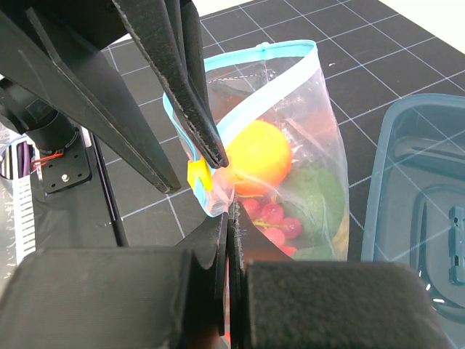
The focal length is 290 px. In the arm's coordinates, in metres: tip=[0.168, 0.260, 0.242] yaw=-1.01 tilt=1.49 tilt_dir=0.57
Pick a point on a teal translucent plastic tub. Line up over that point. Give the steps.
Teal translucent plastic tub: at (415, 211)
Where the gripper would land: (228, 208)
Gap right in the image ≈ 0.238 m
Gap up in the image ≈ 0.109 m
Image right, in the arm's axes = (cos(yaw), sin(yaw)) = (cos(-1.01), sin(-1.01)) = (0.532, -0.847)
Image up, in the arm's axes = (-sin(yaw), cos(yaw)) = (0.847, 0.532)
Move = gap right × image right + gap up × image up = 0.238 × (0.532, -0.847) + 0.109 × (0.847, 0.532) = (0.219, -0.144) m
Goal = tip + move = (0.168, 0.260) + (0.219, -0.144) = (0.387, 0.116) m
Distance to move = √(0.219² + (-0.144)²) = 0.262 m
Lined up before moving (within 0.02 m)? 0.262 ≥ 0.02, so no
